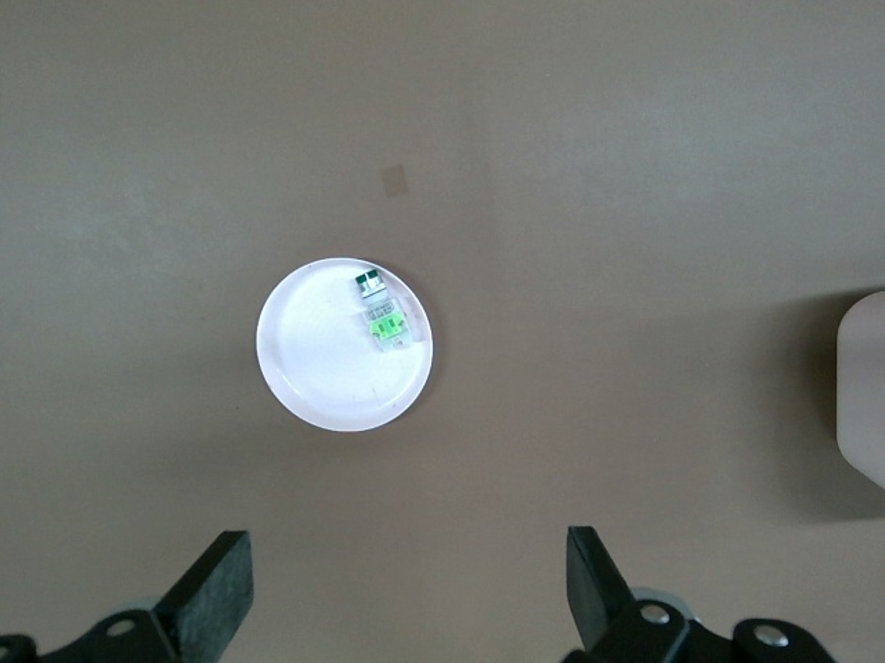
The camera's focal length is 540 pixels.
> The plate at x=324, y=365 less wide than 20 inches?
Yep
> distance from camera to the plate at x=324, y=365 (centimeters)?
58 centimeters
